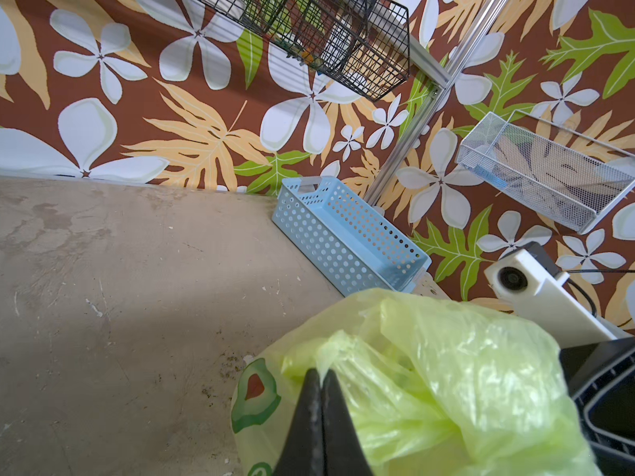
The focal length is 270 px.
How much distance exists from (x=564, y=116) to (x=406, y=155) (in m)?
0.37

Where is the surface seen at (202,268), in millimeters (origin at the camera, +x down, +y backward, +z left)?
(40, -378, 162)

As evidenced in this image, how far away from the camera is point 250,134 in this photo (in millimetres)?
531

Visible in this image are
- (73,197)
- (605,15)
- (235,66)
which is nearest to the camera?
(73,197)

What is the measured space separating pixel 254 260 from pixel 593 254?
26.10 inches

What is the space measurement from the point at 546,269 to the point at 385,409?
20.1cm

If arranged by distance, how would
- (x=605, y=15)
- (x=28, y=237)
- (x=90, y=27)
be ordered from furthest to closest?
(x=605, y=15), (x=90, y=27), (x=28, y=237)

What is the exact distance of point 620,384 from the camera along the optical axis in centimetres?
14.4

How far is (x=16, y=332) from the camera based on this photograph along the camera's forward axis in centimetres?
23.5

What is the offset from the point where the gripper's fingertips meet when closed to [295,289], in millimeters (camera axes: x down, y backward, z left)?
(28, -339, 36)

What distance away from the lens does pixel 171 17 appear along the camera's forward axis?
356 mm

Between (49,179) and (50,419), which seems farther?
(49,179)

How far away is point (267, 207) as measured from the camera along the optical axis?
1.898 ft

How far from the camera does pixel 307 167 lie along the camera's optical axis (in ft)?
2.21

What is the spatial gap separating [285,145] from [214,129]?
160 mm

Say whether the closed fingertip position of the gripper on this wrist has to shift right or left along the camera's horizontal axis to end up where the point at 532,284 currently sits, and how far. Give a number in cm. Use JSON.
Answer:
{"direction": "right", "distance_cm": 16.8}

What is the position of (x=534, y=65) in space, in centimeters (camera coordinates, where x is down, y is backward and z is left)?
(-36.4, -59.2, -48.9)

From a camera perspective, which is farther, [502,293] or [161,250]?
[161,250]

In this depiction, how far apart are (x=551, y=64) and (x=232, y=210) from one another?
739 mm

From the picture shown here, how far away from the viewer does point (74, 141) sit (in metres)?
0.39

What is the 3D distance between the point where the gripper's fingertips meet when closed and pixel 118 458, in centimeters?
22.3

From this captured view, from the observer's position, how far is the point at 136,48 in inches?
14.10

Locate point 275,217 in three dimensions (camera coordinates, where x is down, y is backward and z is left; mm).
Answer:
(-39, -534, 84)

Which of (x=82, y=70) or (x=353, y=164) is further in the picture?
(x=353, y=164)

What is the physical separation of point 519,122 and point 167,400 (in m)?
0.81

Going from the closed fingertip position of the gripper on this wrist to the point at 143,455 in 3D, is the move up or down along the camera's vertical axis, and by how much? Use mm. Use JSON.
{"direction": "down", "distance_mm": 115}

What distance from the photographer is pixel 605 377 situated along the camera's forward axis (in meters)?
0.15
